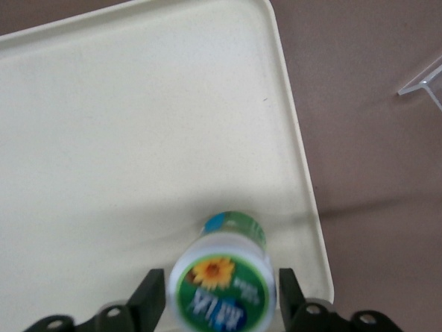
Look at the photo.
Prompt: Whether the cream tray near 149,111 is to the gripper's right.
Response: Nope.

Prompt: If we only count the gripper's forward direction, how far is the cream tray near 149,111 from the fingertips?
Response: Around 3 in.

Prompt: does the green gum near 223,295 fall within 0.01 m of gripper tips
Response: Nope.

